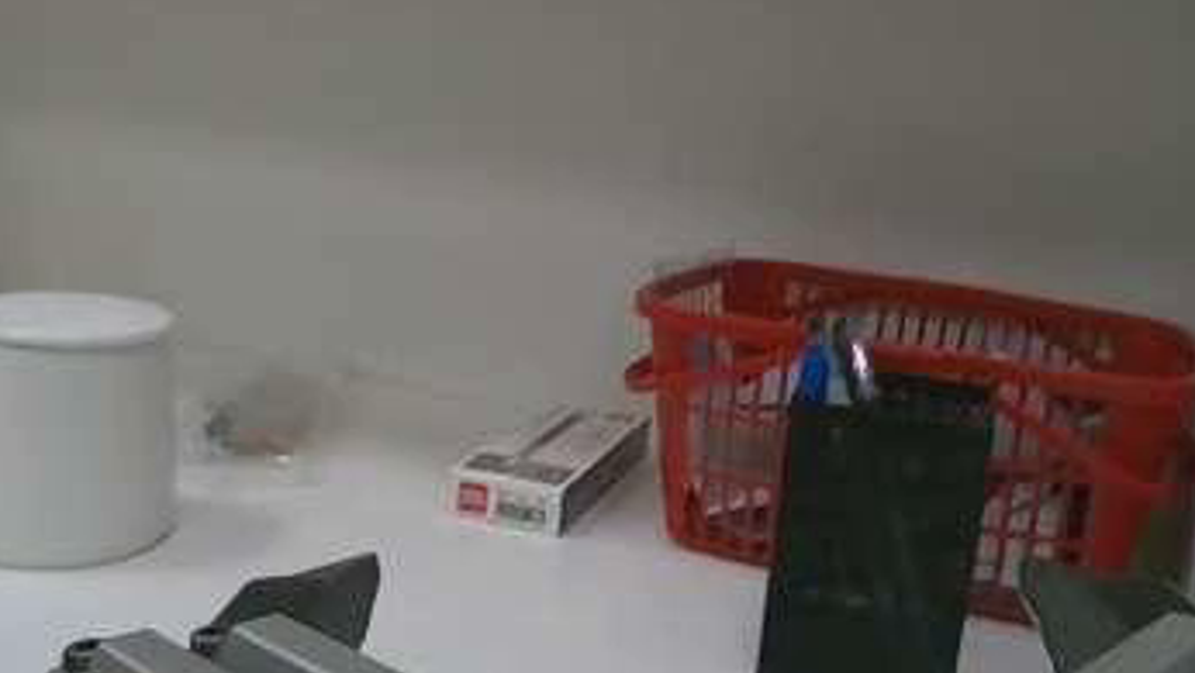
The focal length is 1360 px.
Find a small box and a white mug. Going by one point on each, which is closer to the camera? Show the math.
Small box: pixel (540, 478), depth ≈ 63.6 cm
White mug: pixel (56, 381), depth ≈ 52.7 cm
Compare the depths: 52.7 < 63.6
Answer: white mug
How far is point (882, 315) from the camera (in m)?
0.73
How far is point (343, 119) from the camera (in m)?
0.85
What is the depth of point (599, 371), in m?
0.81
